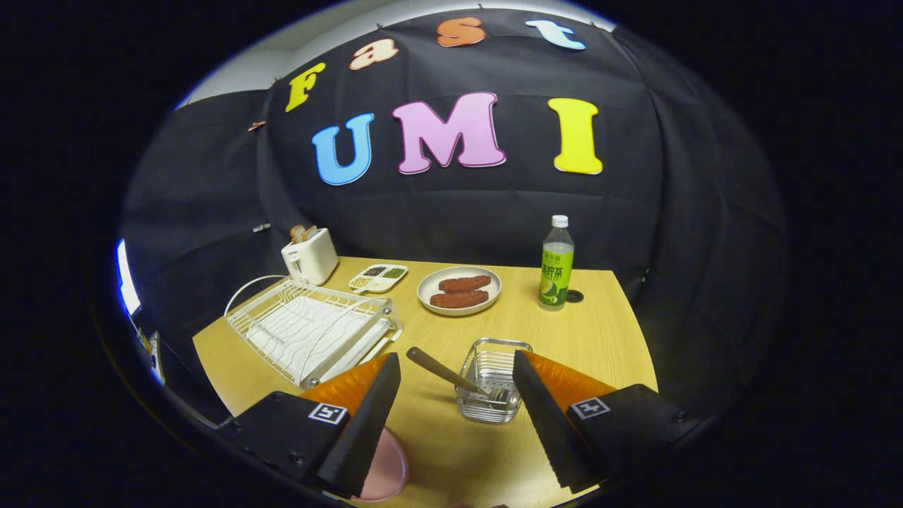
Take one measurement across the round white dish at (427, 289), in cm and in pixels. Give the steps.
Real size ≈ 19.6 cm
Edges: (417, 291), (500, 291)
Size in the image = 500 - 417 = 83 px
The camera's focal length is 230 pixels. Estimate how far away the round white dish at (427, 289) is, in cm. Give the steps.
Depth = focal length × real size / size in the image = 230 × 19.6 / 83 = 54.3 cm
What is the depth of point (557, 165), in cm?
58.6
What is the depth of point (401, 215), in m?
0.768
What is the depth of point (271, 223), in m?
0.910
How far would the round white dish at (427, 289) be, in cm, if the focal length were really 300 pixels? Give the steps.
Depth = focal length × real size / size in the image = 300 × 19.6 / 83 = 70.8 cm
